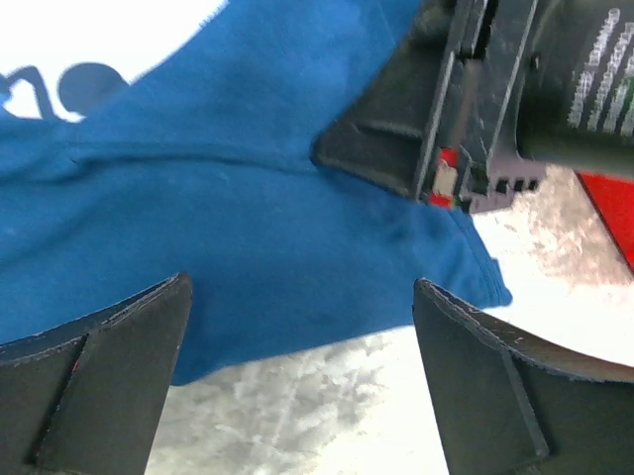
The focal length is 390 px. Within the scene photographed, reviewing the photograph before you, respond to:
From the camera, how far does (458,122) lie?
0.130 metres

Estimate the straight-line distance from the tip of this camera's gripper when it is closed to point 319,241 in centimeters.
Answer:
6.0

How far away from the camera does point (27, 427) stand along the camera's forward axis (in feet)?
0.219

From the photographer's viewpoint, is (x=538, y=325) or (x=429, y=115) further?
(x=538, y=325)

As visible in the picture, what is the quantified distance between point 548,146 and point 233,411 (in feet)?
0.566

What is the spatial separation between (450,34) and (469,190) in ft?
0.172

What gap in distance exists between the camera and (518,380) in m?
0.071

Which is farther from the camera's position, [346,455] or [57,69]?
[346,455]

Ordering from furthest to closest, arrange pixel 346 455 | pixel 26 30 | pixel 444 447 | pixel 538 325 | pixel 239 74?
pixel 538 325, pixel 346 455, pixel 239 74, pixel 26 30, pixel 444 447

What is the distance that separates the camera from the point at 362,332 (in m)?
0.219

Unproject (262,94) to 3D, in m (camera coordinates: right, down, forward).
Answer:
(-0.027, -0.073, 0.193)

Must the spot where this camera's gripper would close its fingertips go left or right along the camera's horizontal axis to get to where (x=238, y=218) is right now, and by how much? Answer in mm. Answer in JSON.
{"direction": "left", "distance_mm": 31}

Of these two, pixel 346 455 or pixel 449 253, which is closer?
pixel 346 455

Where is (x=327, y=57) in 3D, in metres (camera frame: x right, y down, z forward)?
(0.007, -0.102, 0.215)

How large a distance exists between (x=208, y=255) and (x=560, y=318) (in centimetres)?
30.3

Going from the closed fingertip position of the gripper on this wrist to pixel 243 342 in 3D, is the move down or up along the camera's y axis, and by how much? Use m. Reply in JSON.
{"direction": "down", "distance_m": 0.031}

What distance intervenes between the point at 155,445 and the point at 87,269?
0.270 ft

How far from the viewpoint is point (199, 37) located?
17.5cm

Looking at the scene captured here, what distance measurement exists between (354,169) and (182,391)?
0.420ft

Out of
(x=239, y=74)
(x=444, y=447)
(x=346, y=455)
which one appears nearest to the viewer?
(x=444, y=447)

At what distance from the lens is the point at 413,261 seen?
232 millimetres

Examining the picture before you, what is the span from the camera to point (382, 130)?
0.167m

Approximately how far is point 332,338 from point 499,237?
0.531 feet

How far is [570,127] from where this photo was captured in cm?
11.4

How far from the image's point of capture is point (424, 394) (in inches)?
9.74

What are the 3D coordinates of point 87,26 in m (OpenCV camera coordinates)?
(-0.095, -0.089, 0.160)

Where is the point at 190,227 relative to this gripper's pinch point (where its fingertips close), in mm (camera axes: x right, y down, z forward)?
(-50, -24, 25)
